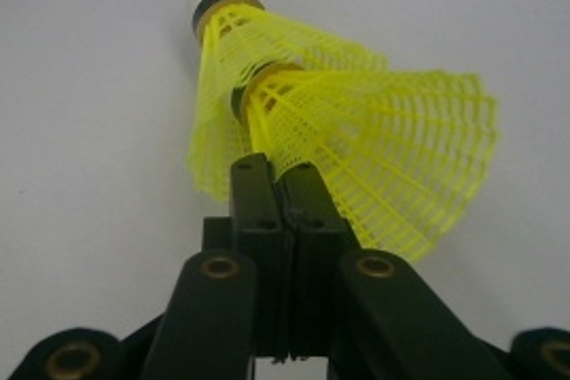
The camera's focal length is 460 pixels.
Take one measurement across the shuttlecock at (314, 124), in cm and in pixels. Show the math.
True span ≈ 10.0 cm
Edge pixels: (199, 78), (475, 188)
Span in the image = sqrt((475 - 199)^2 + (188 - 78)^2) = 297 px
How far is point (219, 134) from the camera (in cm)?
14.0
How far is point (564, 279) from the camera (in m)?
0.148
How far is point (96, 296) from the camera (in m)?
0.149
